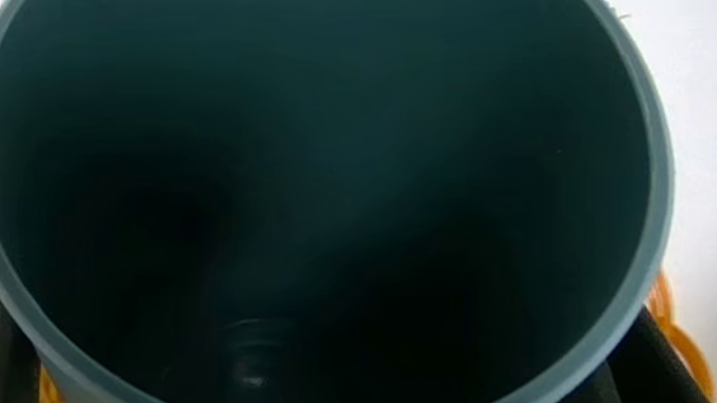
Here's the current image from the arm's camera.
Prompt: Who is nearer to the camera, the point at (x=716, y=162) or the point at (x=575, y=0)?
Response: The point at (x=575, y=0)

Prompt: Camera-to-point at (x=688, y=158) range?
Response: 27 centimeters

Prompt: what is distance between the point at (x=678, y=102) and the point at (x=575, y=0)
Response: 19 centimeters

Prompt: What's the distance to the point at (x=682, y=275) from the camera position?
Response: 25 centimeters

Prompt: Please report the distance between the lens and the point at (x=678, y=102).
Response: 28 centimeters

